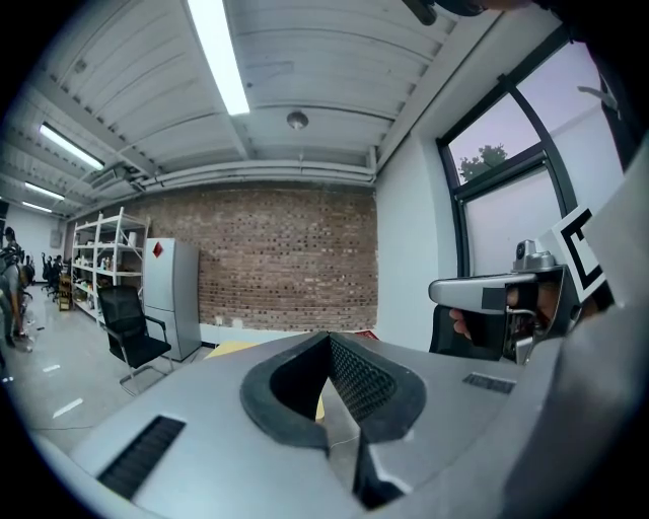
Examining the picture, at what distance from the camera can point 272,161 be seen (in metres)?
1.599

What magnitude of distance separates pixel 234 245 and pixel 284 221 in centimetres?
75.6

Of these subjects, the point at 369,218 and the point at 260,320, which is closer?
the point at 260,320

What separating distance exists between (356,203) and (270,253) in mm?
1412

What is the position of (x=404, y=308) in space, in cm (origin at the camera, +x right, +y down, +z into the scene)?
(81.8, 54.9, 147.5)

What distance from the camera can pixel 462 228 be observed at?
1018 millimetres

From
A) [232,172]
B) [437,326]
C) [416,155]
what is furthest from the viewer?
[232,172]

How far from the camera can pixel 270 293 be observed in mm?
1904

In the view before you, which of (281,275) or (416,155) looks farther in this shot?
(281,275)

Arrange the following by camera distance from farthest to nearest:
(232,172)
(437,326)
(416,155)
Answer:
1. (232,172)
2. (416,155)
3. (437,326)

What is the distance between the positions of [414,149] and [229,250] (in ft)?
8.184

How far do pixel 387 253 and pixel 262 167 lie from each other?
6.381 feet

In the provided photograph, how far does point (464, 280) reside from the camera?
0.110 metres

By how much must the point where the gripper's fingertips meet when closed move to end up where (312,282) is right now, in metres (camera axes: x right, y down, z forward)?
(-0.193, 0.281, 1.880)

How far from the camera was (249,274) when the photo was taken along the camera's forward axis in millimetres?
1884

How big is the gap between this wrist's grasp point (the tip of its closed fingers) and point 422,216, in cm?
146.3

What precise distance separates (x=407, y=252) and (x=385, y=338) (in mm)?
1139

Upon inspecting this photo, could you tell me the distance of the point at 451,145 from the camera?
106.6cm

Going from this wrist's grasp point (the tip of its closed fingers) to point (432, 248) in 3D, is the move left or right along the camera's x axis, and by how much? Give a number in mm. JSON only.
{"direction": "right", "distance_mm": 857}

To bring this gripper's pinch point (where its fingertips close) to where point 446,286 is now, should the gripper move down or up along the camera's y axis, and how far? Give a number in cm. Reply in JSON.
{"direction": "up", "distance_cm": 2.5}

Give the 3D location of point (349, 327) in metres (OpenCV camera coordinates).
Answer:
(0.312, 0.989, 2.001)

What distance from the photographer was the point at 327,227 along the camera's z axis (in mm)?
2067

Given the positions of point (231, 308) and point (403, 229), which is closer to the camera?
point (403, 229)

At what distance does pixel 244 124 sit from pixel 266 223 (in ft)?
4.158

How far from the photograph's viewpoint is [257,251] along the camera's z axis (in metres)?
1.918

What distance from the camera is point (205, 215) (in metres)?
1.838

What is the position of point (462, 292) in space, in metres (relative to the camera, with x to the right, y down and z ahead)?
(0.123, 0.032, 0.109)
